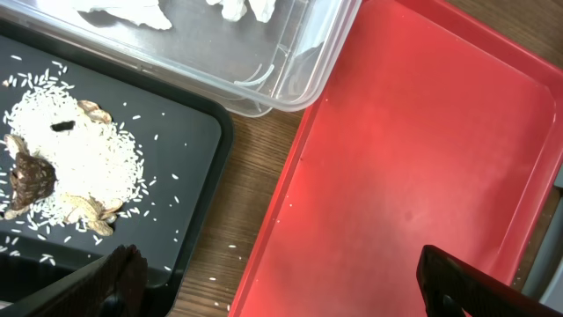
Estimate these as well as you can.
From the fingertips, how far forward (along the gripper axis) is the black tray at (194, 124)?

16.6 cm more.

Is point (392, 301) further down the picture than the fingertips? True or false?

True.

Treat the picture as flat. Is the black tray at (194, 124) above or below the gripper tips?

The black tray at (194, 124) appears above the gripper tips in the picture.

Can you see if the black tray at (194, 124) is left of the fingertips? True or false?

True

